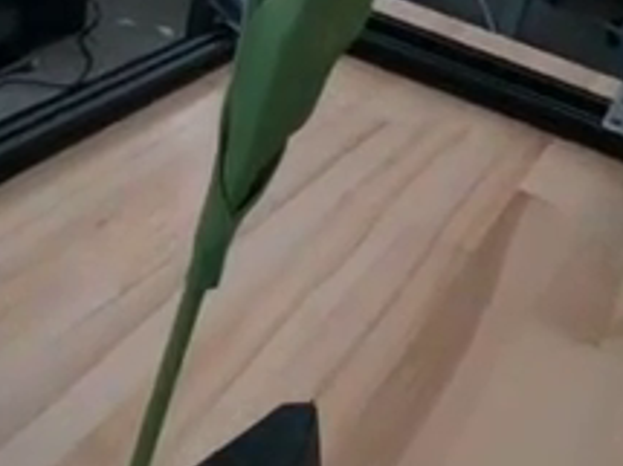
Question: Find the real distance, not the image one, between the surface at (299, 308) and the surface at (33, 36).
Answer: 87.4 inches

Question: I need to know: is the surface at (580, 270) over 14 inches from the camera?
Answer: yes

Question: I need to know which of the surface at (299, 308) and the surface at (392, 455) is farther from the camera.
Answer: the surface at (299, 308)

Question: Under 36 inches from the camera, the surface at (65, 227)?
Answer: yes

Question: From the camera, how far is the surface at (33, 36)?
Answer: 100.0 inches

